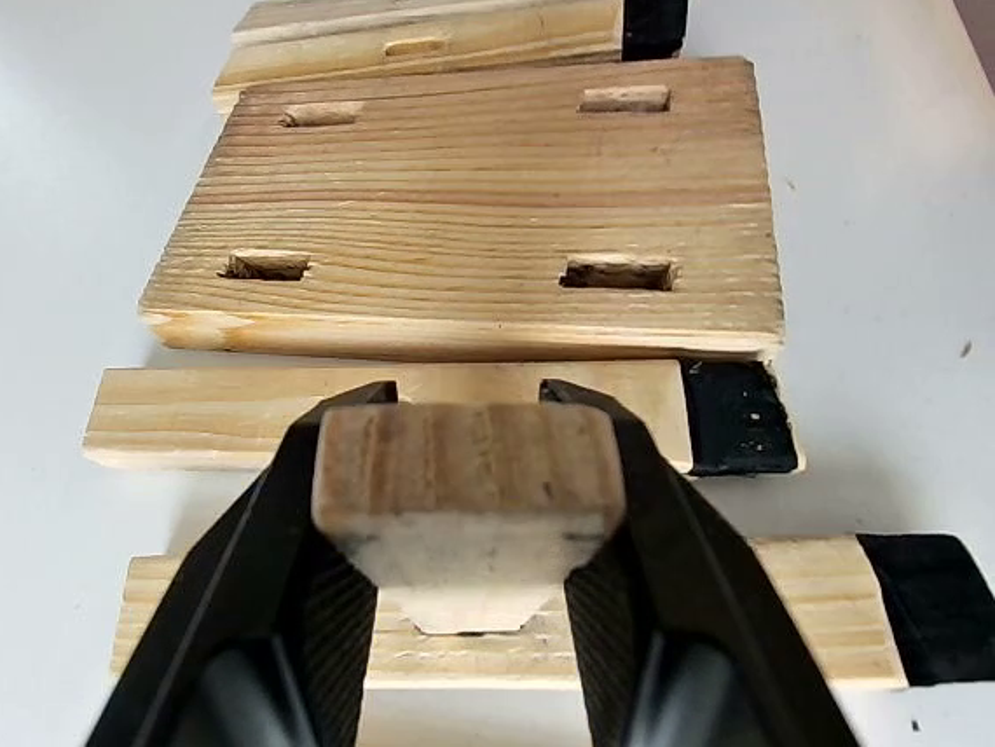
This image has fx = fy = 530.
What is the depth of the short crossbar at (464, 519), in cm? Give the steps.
Real size ≈ 3.5 cm
Edge pixels: (313, 519), (622, 519)
Size in pixels = 622 - 313 = 309 px
Distance = focal length × real size / size in pixels = 530 × 3.5 / 309 = 6.0 cm
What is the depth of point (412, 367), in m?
0.17
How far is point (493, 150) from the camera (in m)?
0.21
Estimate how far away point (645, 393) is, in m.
0.16
